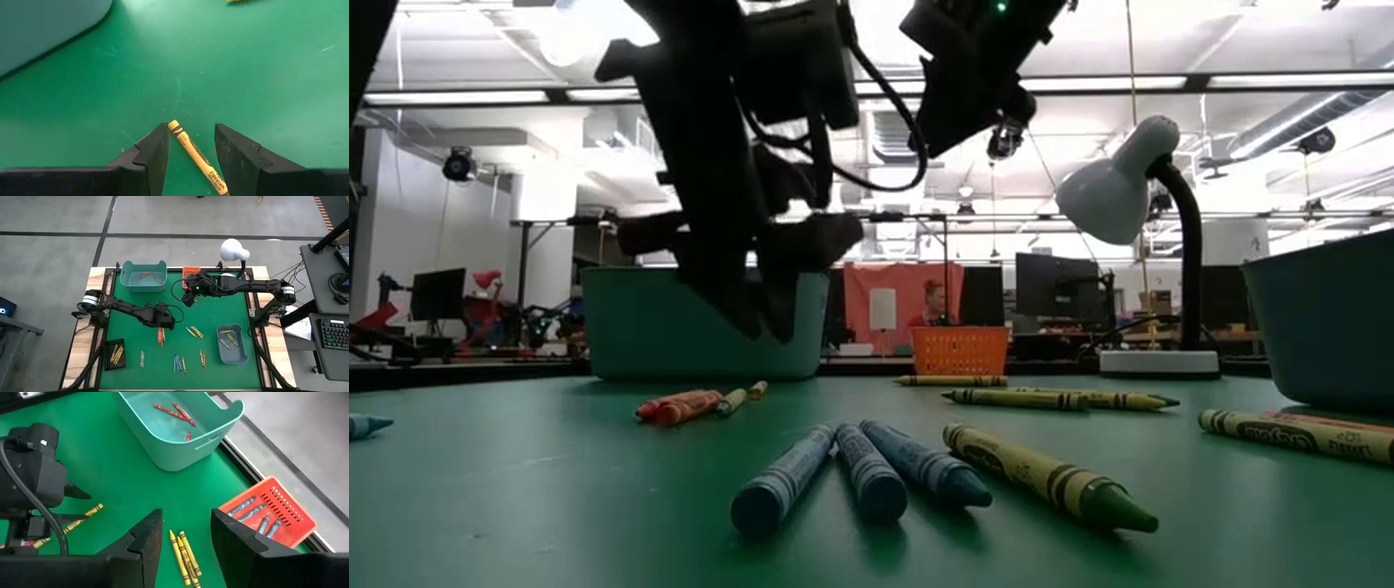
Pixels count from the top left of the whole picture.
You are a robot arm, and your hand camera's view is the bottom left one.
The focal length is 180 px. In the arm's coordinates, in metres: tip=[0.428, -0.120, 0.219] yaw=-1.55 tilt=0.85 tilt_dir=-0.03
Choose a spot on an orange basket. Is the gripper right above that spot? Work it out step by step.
Orange basket: at (288, 509)
Going straight down, the gripper lands at: (172, 559)
Gap right in the picture ≈ 0.211 m
Gap up in the picture ≈ 0.082 m
Picture right, in the arm's axes = (cos(yaw), sin(yaw)) = (cos(-1.55), sin(-1.55)) = (0.021, -1.000)
Picture up, in the arm's axes = (-sin(yaw), cos(yaw)) = (1.000, 0.021)
Move = gap right · picture right + gap up · picture up = 0.211 · (0.021, -1.000) + 0.082 · (1.000, 0.021) = (0.086, -0.209) m
New position = tip + move = (0.428, -0.120) + (0.086, -0.209) = (0.514, -0.329) m
Length of the move = √(0.086² + (-0.209)²) = 0.226 m
Lined up (within 0.02 m)? 0.226 ≥ 0.02, so no
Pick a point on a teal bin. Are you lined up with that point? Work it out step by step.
Teal bin: at (180, 444)
Going straight down, the gripper lands at: (172, 559)
Gap right in the picture ≈ 0.005 m
Gap up in the picture ≈ 0.145 m
Picture right, in the arm's axes = (cos(yaw), sin(yaw)) = (cos(-1.55), sin(-1.55)) = (0.021, -1.000)
Picture up, in the arm's axes = (-sin(yaw), cos(yaw)) = (1.000, 0.021)
Move = gap right · picture right + gap up · picture up = 0.005 · (0.021, -1.000) + 0.145 · (1.000, 0.021) = (0.145, -0.002) m
New position = tip + move = (0.428, -0.120) + (0.145, -0.002) = (0.573, -0.122) m
Length of the move = √(0.145² + (-0.002)²) = 0.145 m
Lined up (within 0.02 m)? 0.145 ≥ 0.02, so no
